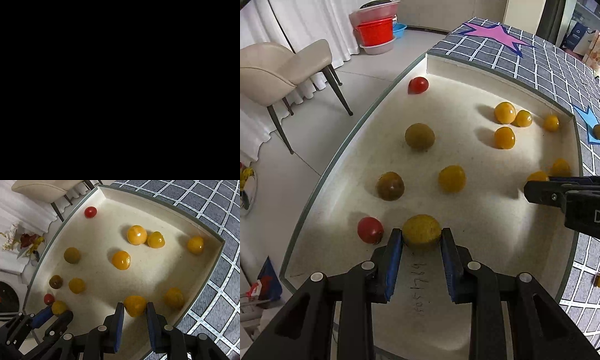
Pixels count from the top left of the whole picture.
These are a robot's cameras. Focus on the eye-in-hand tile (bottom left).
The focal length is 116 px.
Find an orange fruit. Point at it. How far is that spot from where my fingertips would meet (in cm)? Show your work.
Where the fingertips would meet: pixel (135, 309), depth ≈ 12.9 cm
Orange fruit: pixel (135, 306), depth ≈ 11.3 cm
Forward = object depth - fingertip depth = 11.3 - 12.9 = -1.6 cm
Right of the fingertips ≈ -0.1 cm
Down from the fingertips ≈ -0.8 cm
Distance = √(forward² + right² + down²) = √((-1.6)² + (-0.1)² + (-0.8)²) = 1.8 cm
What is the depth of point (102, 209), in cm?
17.0
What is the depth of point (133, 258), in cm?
14.0
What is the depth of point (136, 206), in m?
0.150
